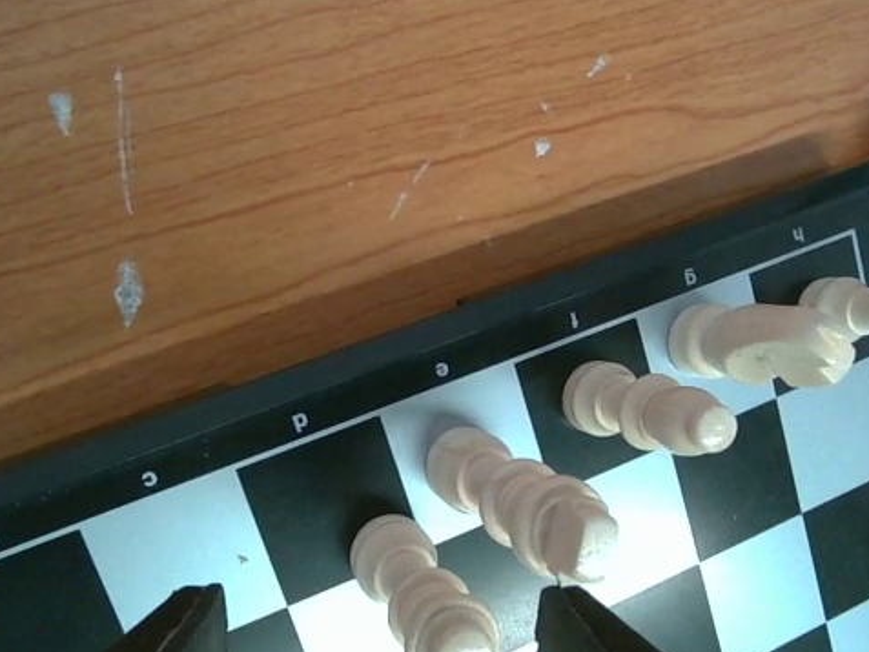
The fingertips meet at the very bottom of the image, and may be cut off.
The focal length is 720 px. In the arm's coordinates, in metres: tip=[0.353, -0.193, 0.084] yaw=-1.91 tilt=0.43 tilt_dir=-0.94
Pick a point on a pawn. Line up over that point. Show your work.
Pawn: pixel (449, 634)
Spot straight below the gripper: (318, 520)
Error right in the picture ~ 0.012 m
Error up in the picture ~ -0.005 m
Picture right, in the arm's axes = (cos(yaw), sin(yaw)) = (cos(-1.91), sin(-1.91)) = (-0.333, -0.943)
Picture up, in the arm's axes = (-sin(yaw), cos(yaw)) = (0.943, -0.333)
Move = error right * picture right + error up * picture up = 0.012 * (-0.333, -0.943) + (-0.005) * (0.943, -0.333) = (-0.009, -0.010) m
New position = tip + move = (0.353, -0.193) + (-0.009, -0.010) = (0.344, -0.203) m
Length of the move = sqrt((-0.009)**2 + (-0.010)**2) = 0.013 m
Lined up already (within 0.02 m)? 0.013 < 0.02, so yes
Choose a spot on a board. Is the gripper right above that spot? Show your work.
Board: pixel (784, 570)
Spot straight below the gripper: (318, 520)
Error right in the picture ~ 0.119 m
Error up in the picture ~ -0.021 m
Picture right, in the arm's axes = (cos(yaw), sin(yaw)) = (cos(-1.91), sin(-1.91)) = (-0.333, -0.943)
Picture up, in the arm's axes = (-sin(yaw), cos(yaw)) = (0.943, -0.333)
Move = error right * picture right + error up * picture up = 0.119 * (-0.333, -0.943) + (-0.021) * (0.943, -0.333) = (-0.059, -0.105) m
New position = tip + move = (0.353, -0.193) + (-0.059, -0.105) = (0.294, -0.298) m
Length of the move = sqrt((-0.059)**2 + (-0.105)**2) = 0.120 m
Lined up (within 0.02 m)? 0.120 >= 0.02, so no
